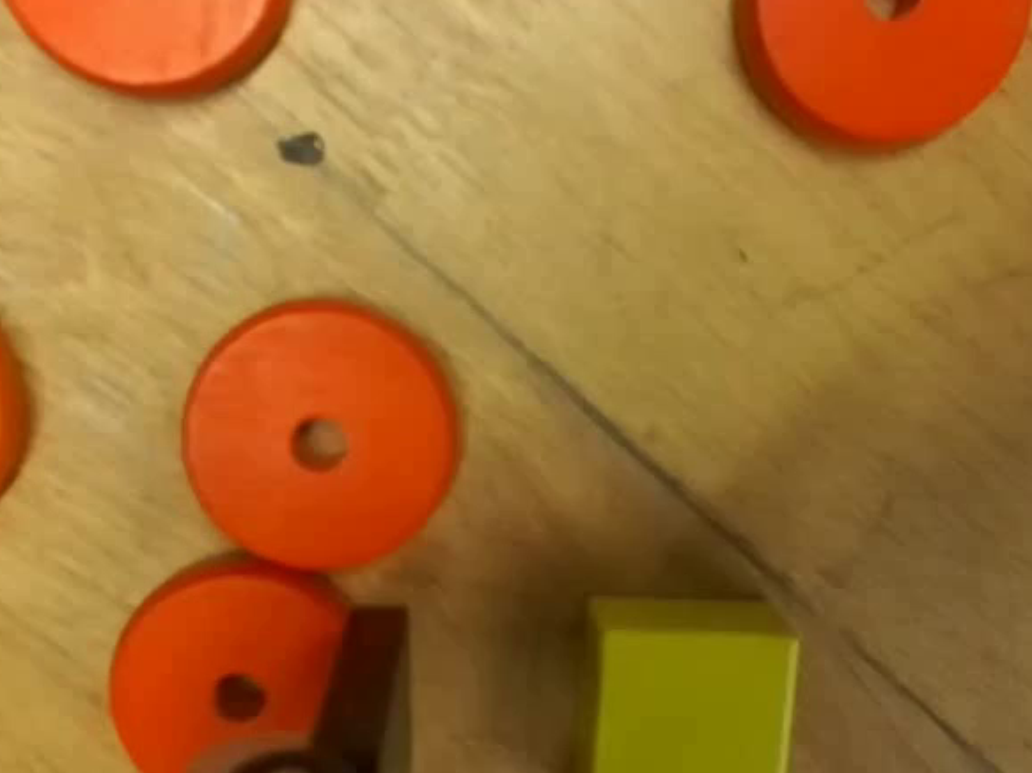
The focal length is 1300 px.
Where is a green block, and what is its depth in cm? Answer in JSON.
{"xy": [690, 655], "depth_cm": 17.4}
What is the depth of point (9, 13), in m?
0.158
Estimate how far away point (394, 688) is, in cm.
13.6
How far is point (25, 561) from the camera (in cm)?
18.3
